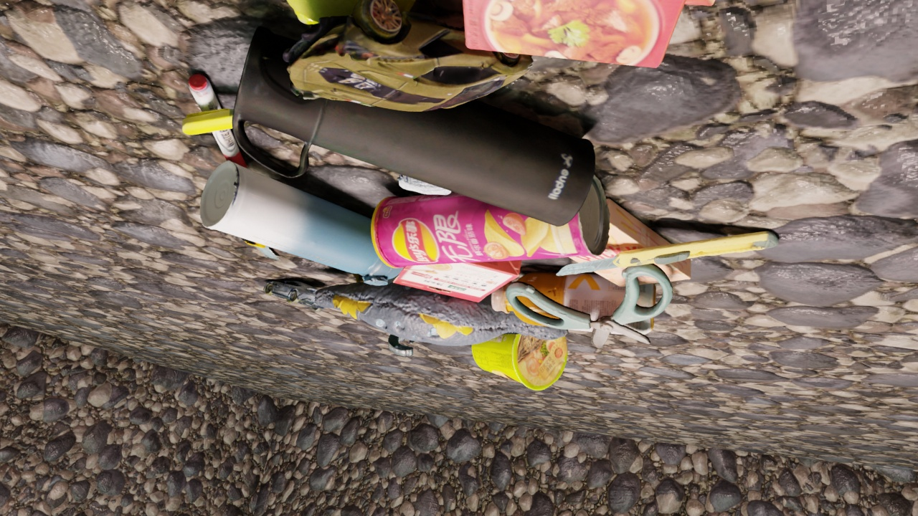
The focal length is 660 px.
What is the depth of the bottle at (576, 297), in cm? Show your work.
Edges: (493, 293), (653, 304)
Physical span across the line of sight ≈ 19.1 cm
Span in pixels = sqrt((653 - 493)^2 + (304 - 293)^2) = 160 px
Depth = focal length * physical span / span in pixels = 660 * 19.1 / 160 = 78.8 cm
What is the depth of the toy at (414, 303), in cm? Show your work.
Edges: (315, 290), (554, 338)
Physical span across the line of sight ≈ 32.3 cm
Span in pixels = sqrt((554 - 315)^2 + (338 - 290)^2) = 244 px
Depth = focal length * physical span / span in pixels = 660 * 32.3 / 244 = 87.4 cm
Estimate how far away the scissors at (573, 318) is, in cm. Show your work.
Edges: (512, 309), (672, 291)
Physical span across the line of sight ≈ 17.2 cm
Span in pixels = sqrt((672 - 512)^2 + (309 - 291)^2) = 161 px
Depth = focal length * physical span / span in pixels = 660 * 17.2 / 161 = 70.5 cm
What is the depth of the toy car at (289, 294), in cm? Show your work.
Edges: (265, 292), (320, 307)
Physical span across the line of sight ≈ 9.0 cm
Span in pixels = sqrt((320 - 265)^2 + (307 - 292)^2) = 57 px
Depth = focal length * physical span / span in pixels = 660 * 9.0 / 57 = 104.2 cm
